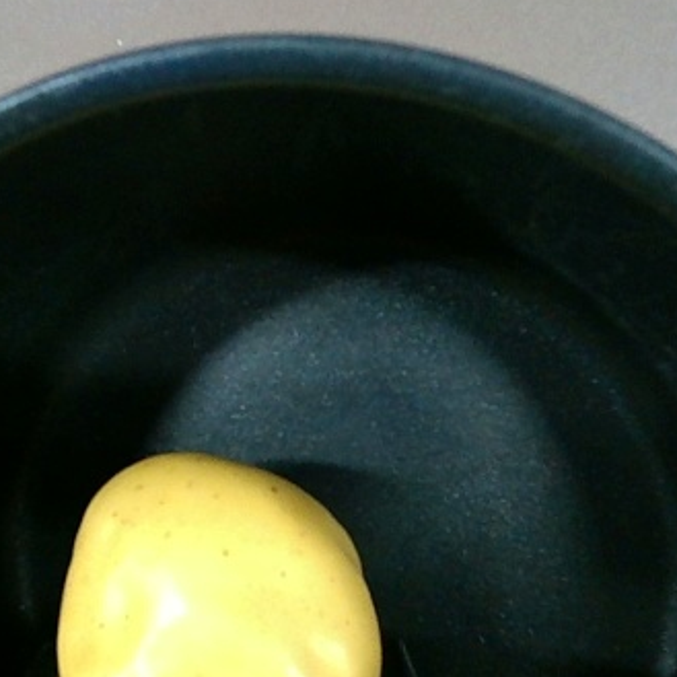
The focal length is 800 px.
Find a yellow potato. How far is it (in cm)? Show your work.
Position in the image: (219, 640)
Edges: (60, 665), (379, 665)
Apparent size = 379 - 60 = 319 px
Actual size ≈ 5.4 cm
Depth = focal length · actual size / apparent size = 800 · 5.4 / 319 = 13.5 cm
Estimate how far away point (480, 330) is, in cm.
16.7
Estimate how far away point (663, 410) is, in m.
0.154
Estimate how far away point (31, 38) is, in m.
0.191
